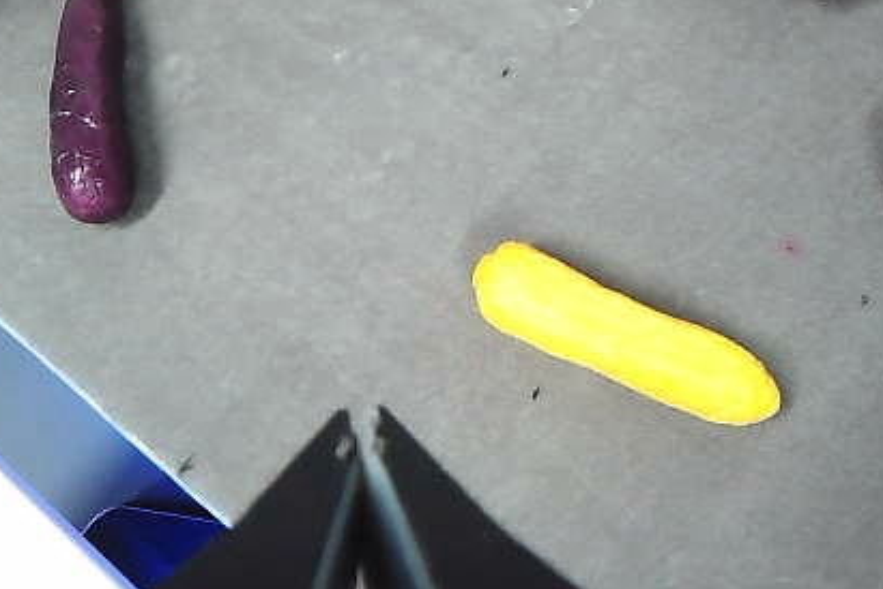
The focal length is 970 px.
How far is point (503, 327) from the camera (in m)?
0.420
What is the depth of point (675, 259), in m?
0.440
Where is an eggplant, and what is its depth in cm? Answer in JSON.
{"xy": [91, 142], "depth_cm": 46.5}
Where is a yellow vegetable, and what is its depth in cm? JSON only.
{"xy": [540, 302], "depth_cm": 40.6}
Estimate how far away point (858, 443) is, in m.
0.402
